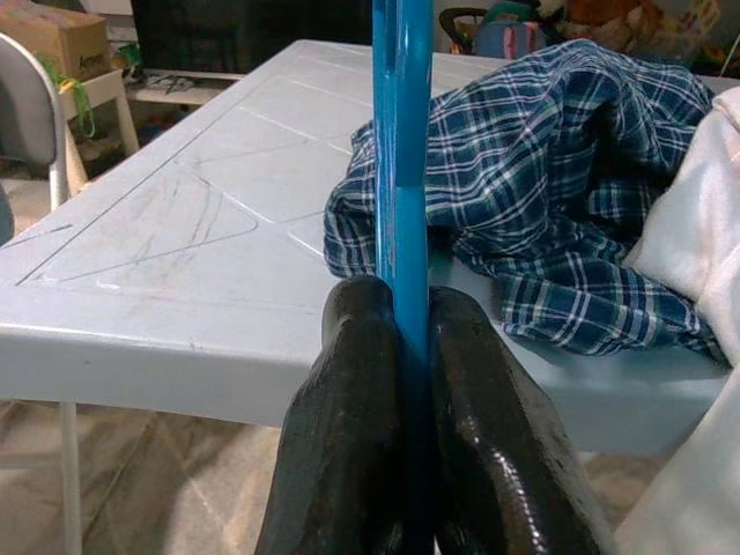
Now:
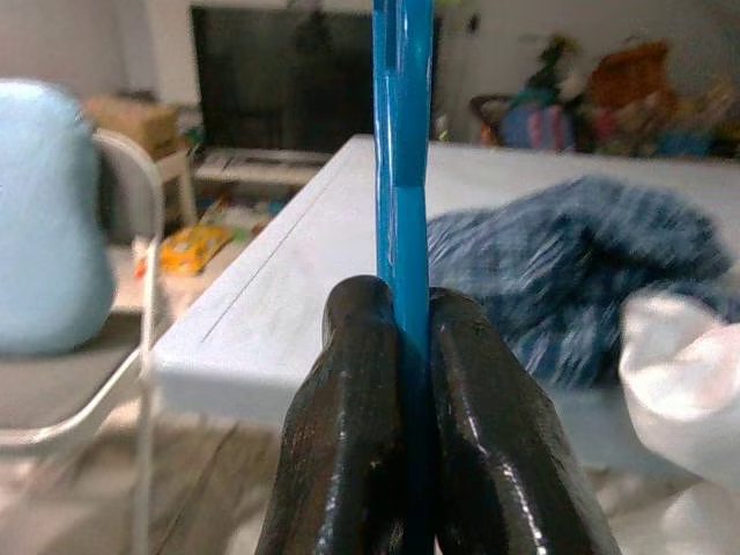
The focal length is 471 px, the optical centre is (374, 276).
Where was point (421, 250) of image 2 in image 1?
on the gripper
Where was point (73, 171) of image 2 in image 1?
out of view
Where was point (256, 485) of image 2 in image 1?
[208, 433]
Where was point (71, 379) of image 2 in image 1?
out of view
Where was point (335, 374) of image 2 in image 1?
on the gripper
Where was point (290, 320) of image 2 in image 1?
[165, 251]
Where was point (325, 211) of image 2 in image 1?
[248, 114]
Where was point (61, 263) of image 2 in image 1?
out of view
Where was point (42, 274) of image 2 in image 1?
out of view
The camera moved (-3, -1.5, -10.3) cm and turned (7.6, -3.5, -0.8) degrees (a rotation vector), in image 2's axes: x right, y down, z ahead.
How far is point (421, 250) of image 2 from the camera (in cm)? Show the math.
In image 1: it moves with the camera, so can't triangulate
Depth by eye ≈ 8.3 cm
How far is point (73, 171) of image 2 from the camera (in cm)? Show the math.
In image 1: out of view, so can't triangulate
Depth by eye ≈ 80.6 cm
